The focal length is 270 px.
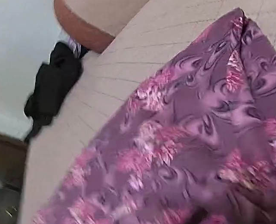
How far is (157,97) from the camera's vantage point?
0.281m

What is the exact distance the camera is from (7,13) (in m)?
0.954

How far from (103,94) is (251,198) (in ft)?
1.449

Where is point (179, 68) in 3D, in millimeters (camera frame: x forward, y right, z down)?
(278, 42, -48)

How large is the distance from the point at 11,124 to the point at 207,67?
1.427 metres

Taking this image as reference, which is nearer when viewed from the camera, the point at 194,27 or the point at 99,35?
the point at 194,27

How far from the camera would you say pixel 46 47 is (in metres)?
1.096

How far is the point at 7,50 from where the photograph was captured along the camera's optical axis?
1.086 m

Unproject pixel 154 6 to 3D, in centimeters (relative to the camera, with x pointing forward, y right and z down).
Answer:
(56.3, 3.2, -24.1)

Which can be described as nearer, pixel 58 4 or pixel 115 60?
pixel 115 60

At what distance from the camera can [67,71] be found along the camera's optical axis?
2.516ft

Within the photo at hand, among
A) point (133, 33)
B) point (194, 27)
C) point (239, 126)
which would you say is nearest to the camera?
point (239, 126)

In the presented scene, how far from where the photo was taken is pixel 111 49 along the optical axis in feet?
2.211

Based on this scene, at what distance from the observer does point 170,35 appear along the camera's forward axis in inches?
16.61

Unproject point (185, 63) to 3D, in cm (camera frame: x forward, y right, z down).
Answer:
(27.3, 4.8, -5.2)

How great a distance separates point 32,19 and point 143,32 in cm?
67.6

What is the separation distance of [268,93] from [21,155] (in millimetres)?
1455

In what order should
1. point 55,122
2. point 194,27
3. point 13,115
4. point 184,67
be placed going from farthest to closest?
1. point 13,115
2. point 55,122
3. point 194,27
4. point 184,67

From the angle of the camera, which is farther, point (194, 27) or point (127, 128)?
point (194, 27)

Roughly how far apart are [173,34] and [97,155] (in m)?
0.230

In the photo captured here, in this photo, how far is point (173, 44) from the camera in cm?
39.6

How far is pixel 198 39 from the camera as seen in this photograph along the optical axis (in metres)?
0.282

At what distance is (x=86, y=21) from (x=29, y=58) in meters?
0.545
